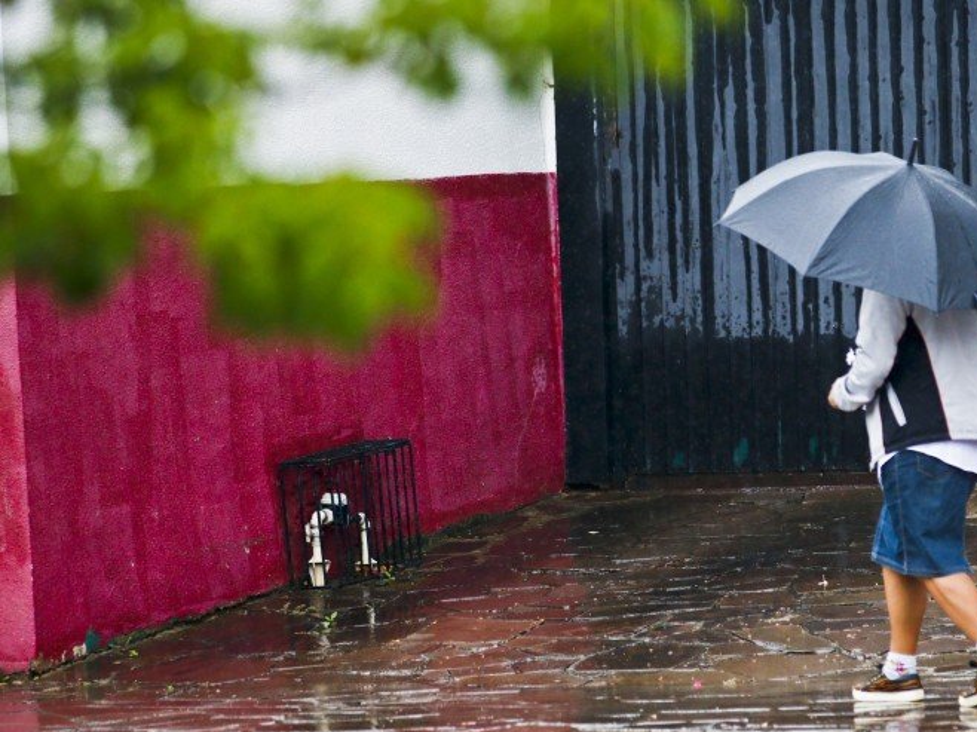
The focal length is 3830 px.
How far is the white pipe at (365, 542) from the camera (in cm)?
1956.2
